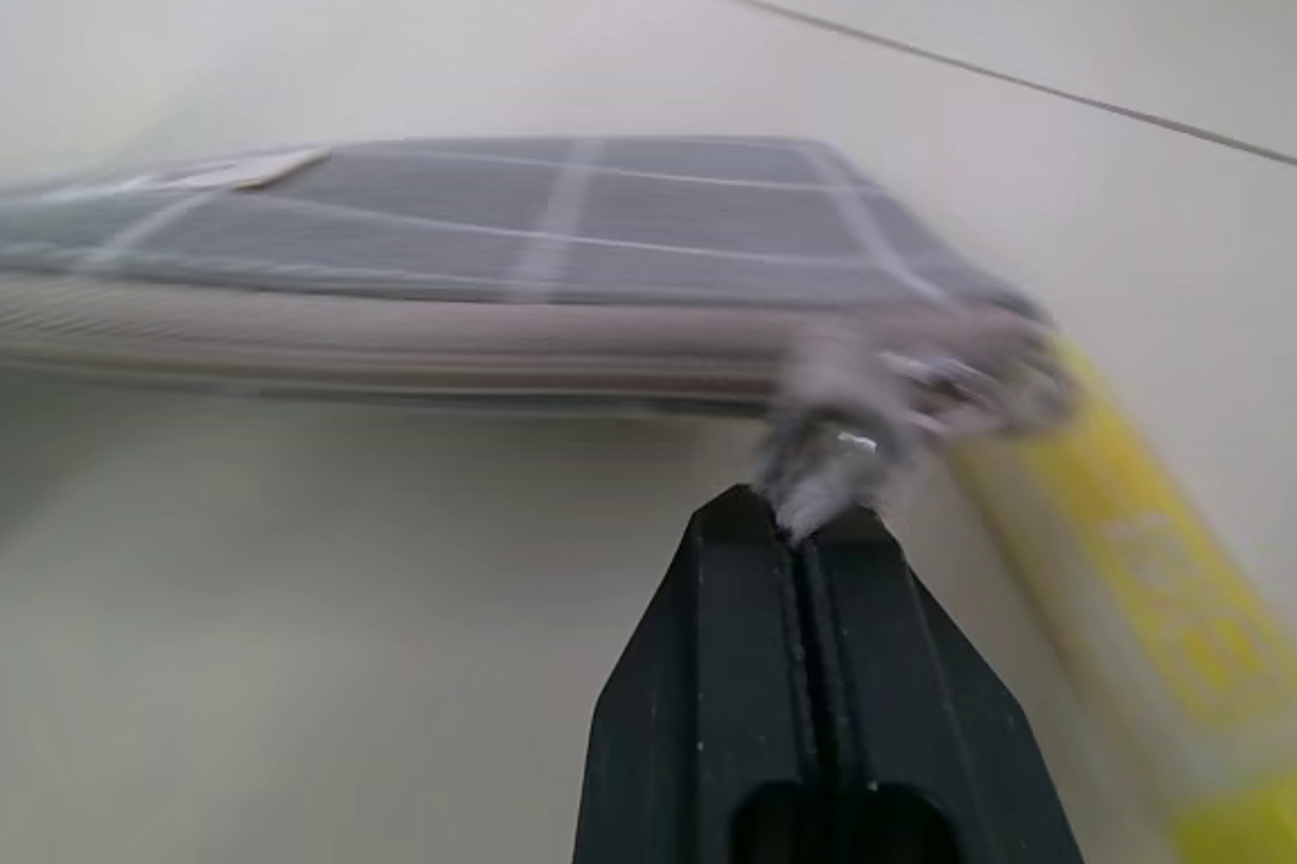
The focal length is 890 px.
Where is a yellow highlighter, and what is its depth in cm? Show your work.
Location: (1144, 580)
Endpoints: (1124, 734), (1288, 640)
Size in pixels = sqrt((1288 - 1124)**2 + (734 - 640)**2) = 189 px
True size ~ 2.4 cm
Distance from the camera = focal length * true size / size in pixels = 890 * 2.4 / 189 = 11.3 cm
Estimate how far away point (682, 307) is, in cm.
8.5
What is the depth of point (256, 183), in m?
0.123
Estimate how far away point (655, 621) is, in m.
0.071
